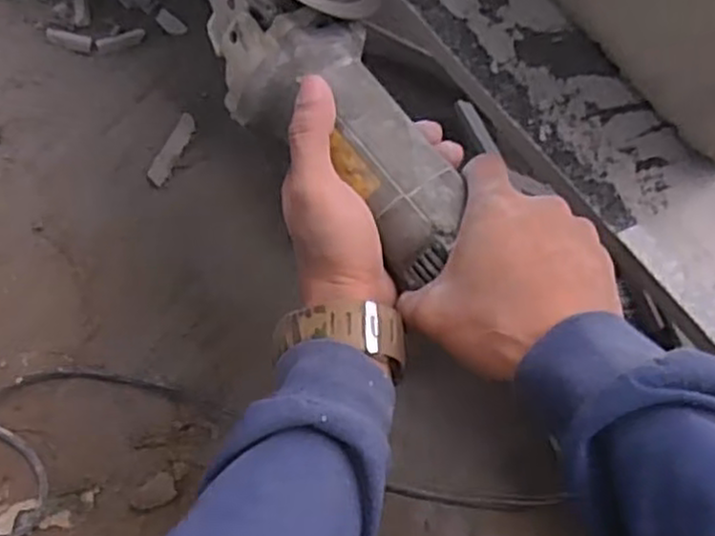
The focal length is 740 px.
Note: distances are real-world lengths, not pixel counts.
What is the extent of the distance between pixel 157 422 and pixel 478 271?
356mm

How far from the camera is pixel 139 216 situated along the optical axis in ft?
2.06

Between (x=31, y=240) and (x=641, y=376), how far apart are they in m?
0.49

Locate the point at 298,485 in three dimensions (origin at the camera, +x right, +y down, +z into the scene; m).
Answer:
(-0.027, 0.096, 0.316)

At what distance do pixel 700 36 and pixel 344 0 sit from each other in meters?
0.17

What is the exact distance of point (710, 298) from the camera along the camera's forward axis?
434 millimetres

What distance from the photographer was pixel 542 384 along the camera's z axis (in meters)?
0.31

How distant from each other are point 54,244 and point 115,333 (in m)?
0.09

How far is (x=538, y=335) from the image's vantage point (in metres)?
0.33

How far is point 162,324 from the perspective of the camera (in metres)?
0.62

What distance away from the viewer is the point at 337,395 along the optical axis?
0.34m

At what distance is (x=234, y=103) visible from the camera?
40.6 cm

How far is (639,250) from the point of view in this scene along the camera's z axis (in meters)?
0.43

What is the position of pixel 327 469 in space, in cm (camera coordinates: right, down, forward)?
(-1.4, 9.1, 32.6)

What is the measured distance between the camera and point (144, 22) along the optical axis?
2.214 ft

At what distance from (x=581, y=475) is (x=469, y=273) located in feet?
0.34

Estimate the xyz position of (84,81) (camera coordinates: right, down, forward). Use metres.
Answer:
(-0.243, -0.162, 0.648)

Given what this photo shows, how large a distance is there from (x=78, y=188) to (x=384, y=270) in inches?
13.49
